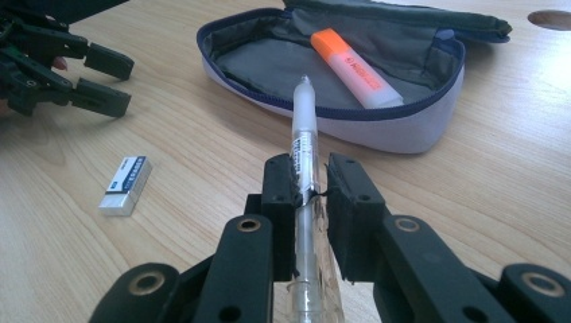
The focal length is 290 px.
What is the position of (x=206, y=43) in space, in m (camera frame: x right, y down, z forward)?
(-0.071, -0.107, 0.266)

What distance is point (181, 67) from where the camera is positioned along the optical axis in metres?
0.313

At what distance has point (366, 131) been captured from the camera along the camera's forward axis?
183mm

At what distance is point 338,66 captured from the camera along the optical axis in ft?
0.805

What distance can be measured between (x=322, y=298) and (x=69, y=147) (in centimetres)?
25.6

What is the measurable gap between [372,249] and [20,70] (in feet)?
0.872

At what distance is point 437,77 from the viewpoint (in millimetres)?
237

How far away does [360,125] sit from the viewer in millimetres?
181

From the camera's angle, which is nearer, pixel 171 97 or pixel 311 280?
pixel 311 280

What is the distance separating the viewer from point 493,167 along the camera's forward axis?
0.186 meters

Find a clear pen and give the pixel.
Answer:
(305,144)

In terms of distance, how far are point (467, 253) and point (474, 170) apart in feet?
0.198

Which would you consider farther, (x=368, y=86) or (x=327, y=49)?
(x=327, y=49)

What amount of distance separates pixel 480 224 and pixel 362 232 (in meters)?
0.126

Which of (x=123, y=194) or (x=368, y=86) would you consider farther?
(x=368, y=86)

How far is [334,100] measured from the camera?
0.770 feet

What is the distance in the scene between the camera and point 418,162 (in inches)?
7.66

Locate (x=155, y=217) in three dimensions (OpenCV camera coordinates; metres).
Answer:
(-0.083, 0.036, 0.186)
